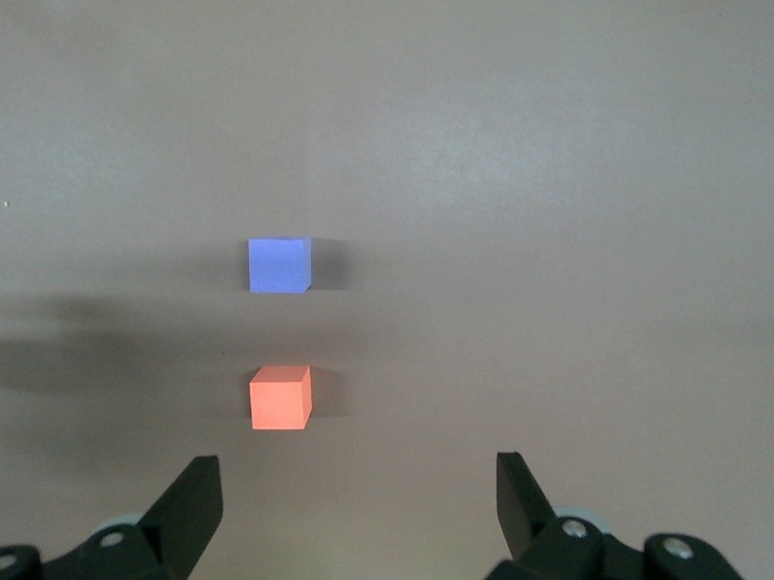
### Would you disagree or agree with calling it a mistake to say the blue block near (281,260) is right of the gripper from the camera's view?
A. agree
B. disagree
A

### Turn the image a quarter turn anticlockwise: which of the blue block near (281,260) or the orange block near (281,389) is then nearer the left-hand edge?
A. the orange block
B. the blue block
B

